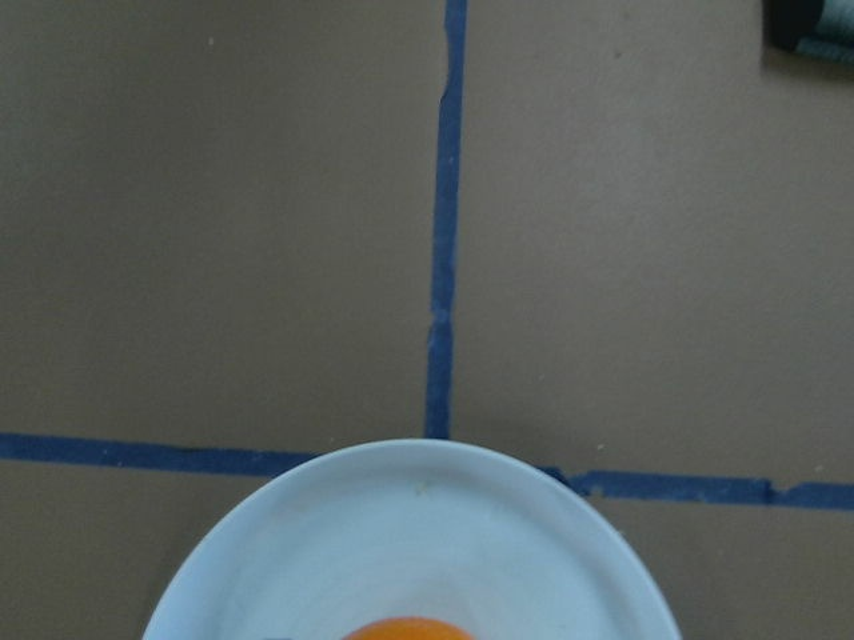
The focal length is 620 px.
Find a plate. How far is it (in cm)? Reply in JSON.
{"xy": [451, 532], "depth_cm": 22.3}
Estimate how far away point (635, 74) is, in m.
0.276
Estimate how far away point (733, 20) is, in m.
0.282
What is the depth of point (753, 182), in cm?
26.2
